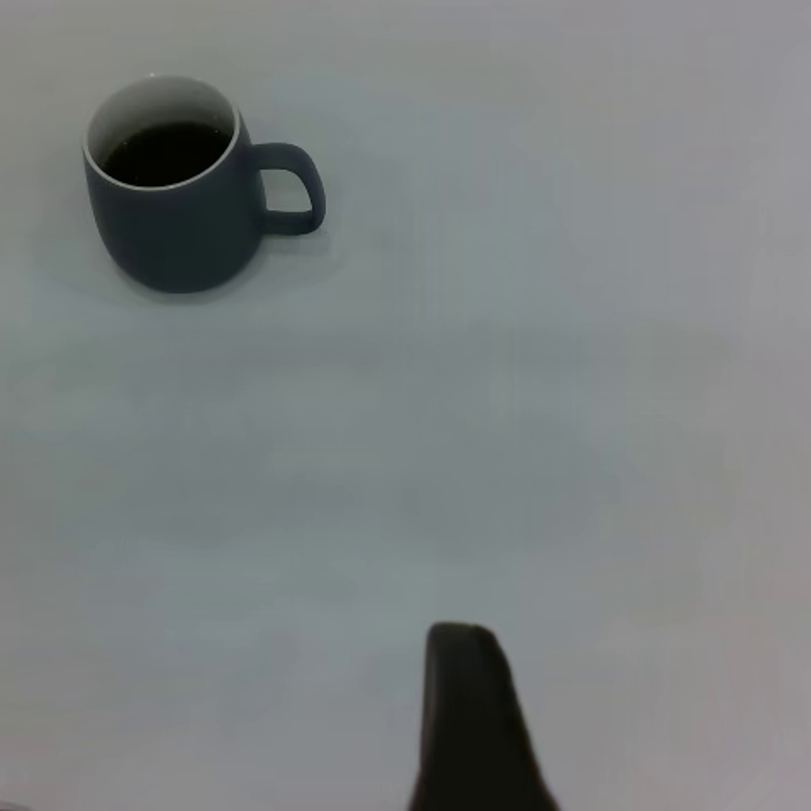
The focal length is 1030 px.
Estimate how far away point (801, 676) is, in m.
0.46
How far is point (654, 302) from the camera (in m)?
0.56
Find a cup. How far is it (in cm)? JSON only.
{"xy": [184, 234], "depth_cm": 54.8}
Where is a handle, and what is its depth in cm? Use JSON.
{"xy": [270, 156], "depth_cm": 55.8}
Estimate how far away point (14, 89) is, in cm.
66.5
